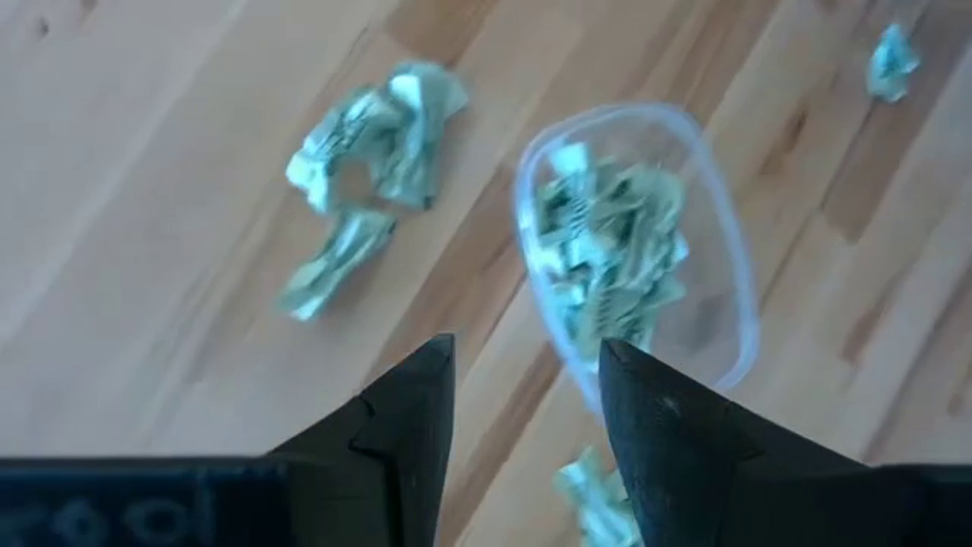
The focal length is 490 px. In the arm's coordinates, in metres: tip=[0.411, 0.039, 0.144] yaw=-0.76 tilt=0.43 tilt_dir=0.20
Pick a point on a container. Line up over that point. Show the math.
Container: at (620, 251)
Spot straight below the gripper: (439, 317)
Gap right in the image ≈ 0.081 m
Gap up in the image ≈ 0.031 m
Image right, in the arm's axes = (cos(yaw), sin(yaw)) = (cos(-0.76), sin(-0.76)) = (0.725, -0.689)
Image up, in the arm's axes = (-sin(yaw), cos(yaw)) = (0.689, 0.725)
Move = gap right × image right + gap up × image up = 0.081 × (0.725, -0.689) + 0.031 × (0.689, 0.725) = (0.080, -0.033) m
Target = tip + move = (0.411, 0.039) + (0.080, -0.033) = (0.491, 0.006) m
Distance to move = √(0.080² + (-0.033)²) = 0.087 m
Lined up before moving (within 0.02 m)? 0.087 ≥ 0.02, so no
